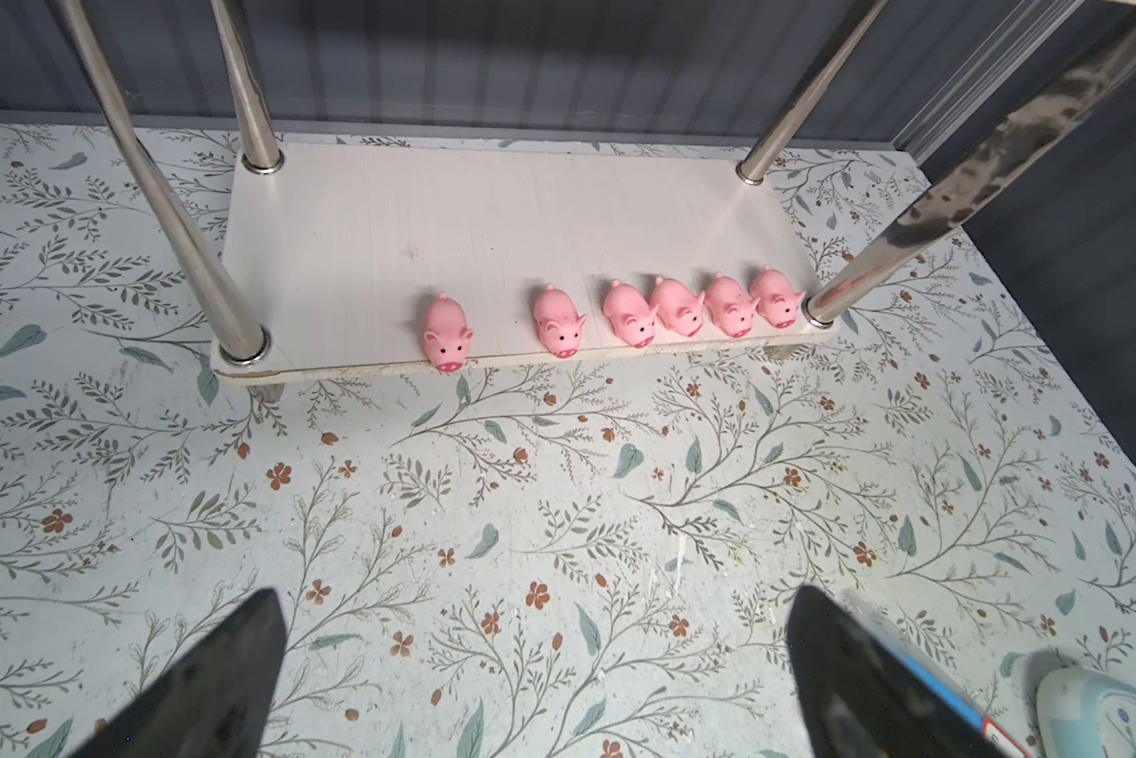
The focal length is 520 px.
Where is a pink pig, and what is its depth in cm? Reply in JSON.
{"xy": [449, 336], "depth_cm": 34.9}
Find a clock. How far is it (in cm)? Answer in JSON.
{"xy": [1110, 737], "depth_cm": 36.4}
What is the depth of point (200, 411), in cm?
37.9
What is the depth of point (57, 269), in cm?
40.6
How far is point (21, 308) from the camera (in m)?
0.386
